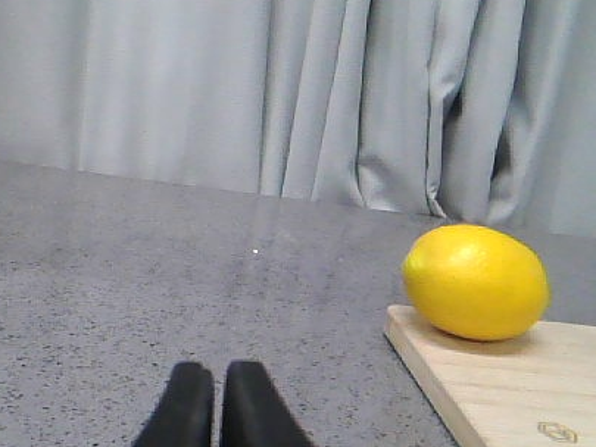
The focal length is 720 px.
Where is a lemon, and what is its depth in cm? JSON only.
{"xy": [476, 281], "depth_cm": 38.8}
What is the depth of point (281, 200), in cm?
76.1
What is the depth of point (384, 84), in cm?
75.5
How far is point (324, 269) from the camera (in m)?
0.568
